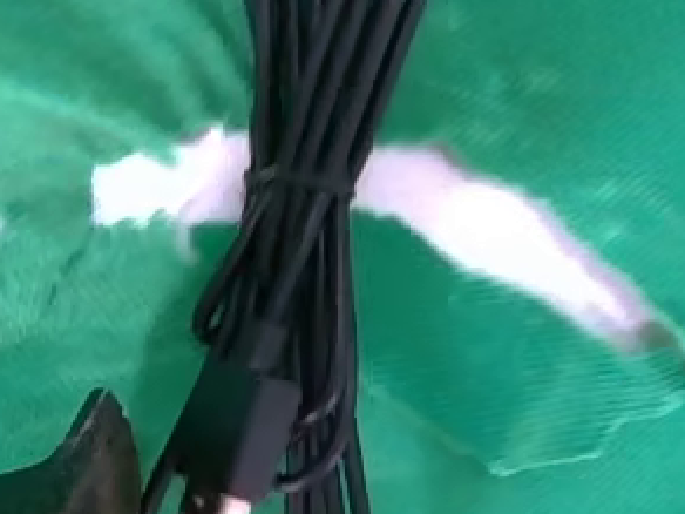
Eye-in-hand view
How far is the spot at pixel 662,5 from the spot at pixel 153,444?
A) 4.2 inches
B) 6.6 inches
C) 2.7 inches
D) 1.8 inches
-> A) 4.2 inches
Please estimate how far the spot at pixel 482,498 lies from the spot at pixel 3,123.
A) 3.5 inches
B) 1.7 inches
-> A) 3.5 inches
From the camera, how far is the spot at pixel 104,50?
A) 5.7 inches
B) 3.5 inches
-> A) 5.7 inches
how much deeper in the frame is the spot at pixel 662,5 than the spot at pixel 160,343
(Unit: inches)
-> 0.9 inches
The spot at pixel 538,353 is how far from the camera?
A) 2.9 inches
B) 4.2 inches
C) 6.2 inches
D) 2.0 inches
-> C) 6.2 inches
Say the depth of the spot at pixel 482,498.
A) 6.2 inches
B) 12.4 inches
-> A) 6.2 inches
